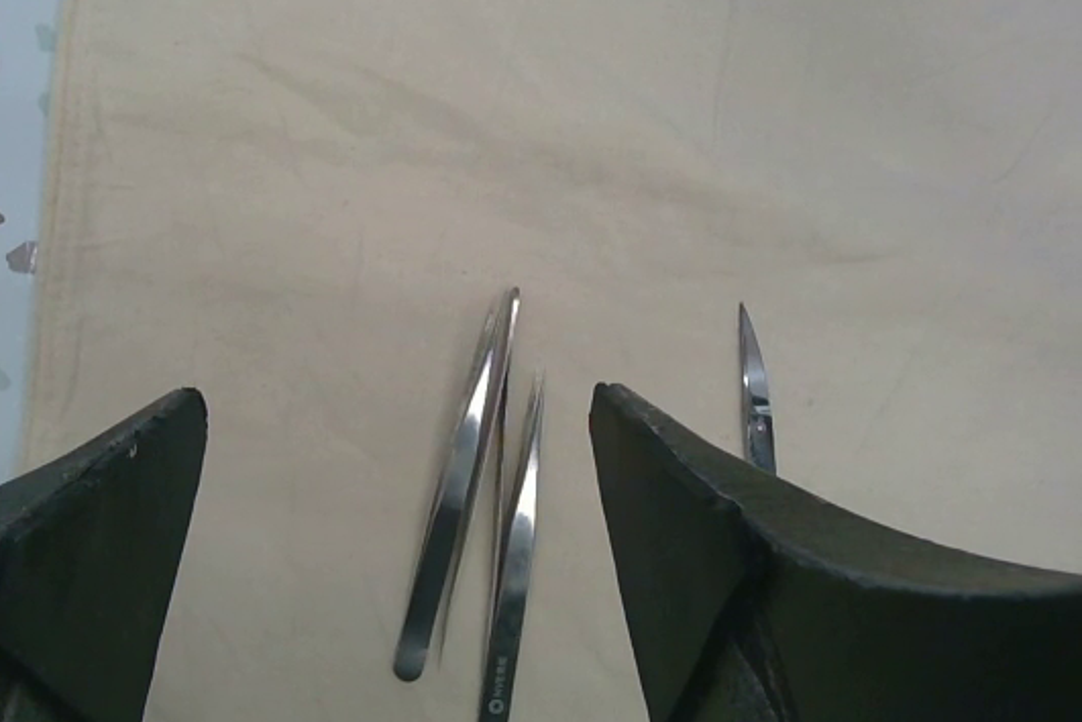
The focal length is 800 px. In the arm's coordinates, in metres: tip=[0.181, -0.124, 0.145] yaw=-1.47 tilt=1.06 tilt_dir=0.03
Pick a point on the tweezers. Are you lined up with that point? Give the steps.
Tweezers: at (518, 541)
Going straight down, the gripper lands at: (364, 423)
Offset right in the image ≈ 0.053 m
Offset up in the image ≈ -0.040 m
Image right, in the arm's axes = (cos(yaw), sin(yaw)) = (cos(-1.47), sin(-1.47)) = (0.101, -0.995)
Image up, in the arm's axes = (-sin(yaw), cos(yaw)) = (0.995, 0.101)
Move = offset right * image right + offset up * image up = 0.053 * (0.101, -0.995) + (-0.040) * (0.995, 0.101) = (-0.034, -0.057) m
Target = tip + move = (0.181, -0.124) + (-0.034, -0.057) = (0.147, -0.181) m
Length of the move = sqrt((-0.034)^2 + (-0.057)^2) = 0.066 m
Lined up (within 0.02 m)? 0.066 >= 0.02, so no
